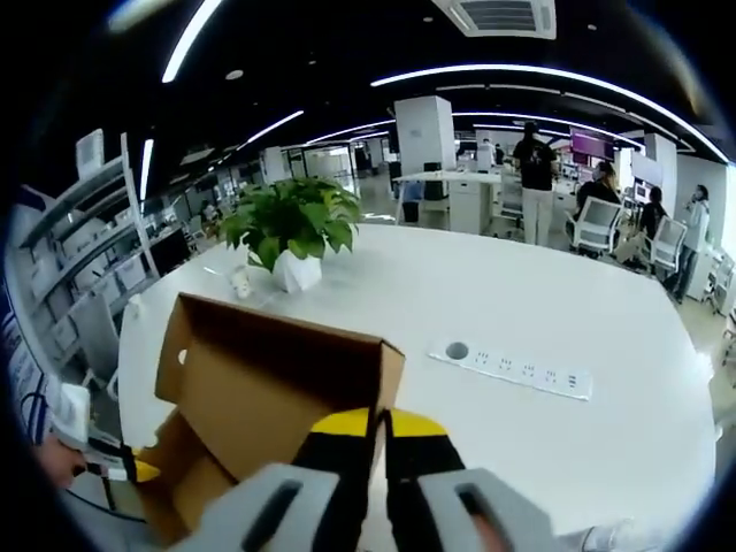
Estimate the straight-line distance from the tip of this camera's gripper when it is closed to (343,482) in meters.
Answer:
0.075

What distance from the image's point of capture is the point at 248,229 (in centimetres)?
50.6

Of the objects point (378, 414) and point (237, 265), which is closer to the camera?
point (378, 414)

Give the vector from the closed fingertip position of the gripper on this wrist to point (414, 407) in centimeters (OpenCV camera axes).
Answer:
(4.0, 10.3, 18.7)

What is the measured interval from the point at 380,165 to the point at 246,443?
20.888 ft

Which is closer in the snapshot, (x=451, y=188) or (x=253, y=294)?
(x=253, y=294)

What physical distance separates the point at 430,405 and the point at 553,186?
283.6cm

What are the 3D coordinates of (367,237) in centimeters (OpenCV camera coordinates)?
(-4.4, -23.3, 95.5)

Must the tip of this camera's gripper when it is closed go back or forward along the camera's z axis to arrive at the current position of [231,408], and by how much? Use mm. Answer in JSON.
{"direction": "forward", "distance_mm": 34}

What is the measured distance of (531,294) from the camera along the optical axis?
495 millimetres

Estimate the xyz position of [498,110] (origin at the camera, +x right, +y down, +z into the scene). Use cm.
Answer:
(296.5, -456.6, 413.5)

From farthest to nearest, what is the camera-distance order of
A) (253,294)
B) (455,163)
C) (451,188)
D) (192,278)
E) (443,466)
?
(455,163), (451,188), (192,278), (253,294), (443,466)

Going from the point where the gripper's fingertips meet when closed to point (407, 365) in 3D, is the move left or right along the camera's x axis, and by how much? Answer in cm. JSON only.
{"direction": "right", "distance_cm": 3.7}

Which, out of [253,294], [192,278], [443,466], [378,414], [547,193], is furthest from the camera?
[547,193]

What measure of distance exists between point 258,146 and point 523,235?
21.271 feet

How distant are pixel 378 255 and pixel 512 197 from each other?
247.5cm

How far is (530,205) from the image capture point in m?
2.081

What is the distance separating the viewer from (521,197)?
2.292 m

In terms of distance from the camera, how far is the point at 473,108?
440.6cm

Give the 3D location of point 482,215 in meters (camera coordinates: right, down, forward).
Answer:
(1.322, -1.017, 2.767)

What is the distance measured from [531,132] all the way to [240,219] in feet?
8.809

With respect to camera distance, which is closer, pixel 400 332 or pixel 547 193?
pixel 400 332

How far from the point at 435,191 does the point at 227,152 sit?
5332 millimetres

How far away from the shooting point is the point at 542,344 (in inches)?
14.42

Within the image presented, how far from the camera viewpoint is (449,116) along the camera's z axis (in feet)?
14.117

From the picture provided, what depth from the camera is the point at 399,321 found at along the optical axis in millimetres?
483

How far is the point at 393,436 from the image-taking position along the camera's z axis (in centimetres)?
8.4
